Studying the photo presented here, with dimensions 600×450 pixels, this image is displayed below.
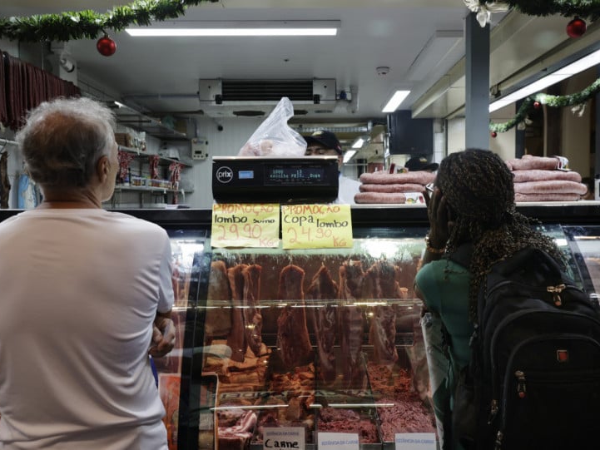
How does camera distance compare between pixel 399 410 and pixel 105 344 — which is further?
pixel 399 410

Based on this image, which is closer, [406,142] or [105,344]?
[105,344]

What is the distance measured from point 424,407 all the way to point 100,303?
153 centimetres

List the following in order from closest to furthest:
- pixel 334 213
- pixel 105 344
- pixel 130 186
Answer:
pixel 105 344 < pixel 334 213 < pixel 130 186

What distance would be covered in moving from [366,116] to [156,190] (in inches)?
204

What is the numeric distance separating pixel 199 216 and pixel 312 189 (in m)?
0.45

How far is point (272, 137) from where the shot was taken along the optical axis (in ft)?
6.79

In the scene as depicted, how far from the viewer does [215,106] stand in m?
7.56

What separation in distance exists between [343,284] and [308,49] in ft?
16.9

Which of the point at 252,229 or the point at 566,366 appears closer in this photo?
the point at 566,366

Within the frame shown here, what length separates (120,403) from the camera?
3.92 feet

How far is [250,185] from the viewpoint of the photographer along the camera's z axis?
1.85 metres

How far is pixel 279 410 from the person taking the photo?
2.08 metres

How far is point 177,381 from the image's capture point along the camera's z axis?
6.14ft

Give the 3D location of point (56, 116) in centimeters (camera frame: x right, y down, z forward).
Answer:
(-59, -26, 117)

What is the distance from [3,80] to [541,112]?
32.3 ft

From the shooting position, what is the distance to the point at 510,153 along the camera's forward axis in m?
10.7

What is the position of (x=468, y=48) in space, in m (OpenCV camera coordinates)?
(1.72, -1.80, 4.90)

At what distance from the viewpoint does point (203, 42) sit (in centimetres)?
634

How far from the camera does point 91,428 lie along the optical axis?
3.82ft

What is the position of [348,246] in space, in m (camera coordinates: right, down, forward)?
(0.18, 0.08, 1.79)

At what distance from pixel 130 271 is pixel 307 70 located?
284 inches

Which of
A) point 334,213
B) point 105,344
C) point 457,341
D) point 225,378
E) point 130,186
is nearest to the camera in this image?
point 105,344
